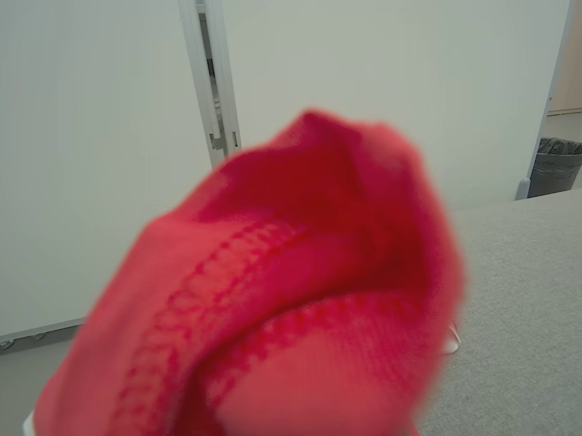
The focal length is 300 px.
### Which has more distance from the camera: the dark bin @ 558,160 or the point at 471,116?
The dark bin @ 558,160

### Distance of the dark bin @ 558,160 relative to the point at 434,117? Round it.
Approx. 58 cm

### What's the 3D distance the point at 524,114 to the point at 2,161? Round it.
Approx. 138 cm

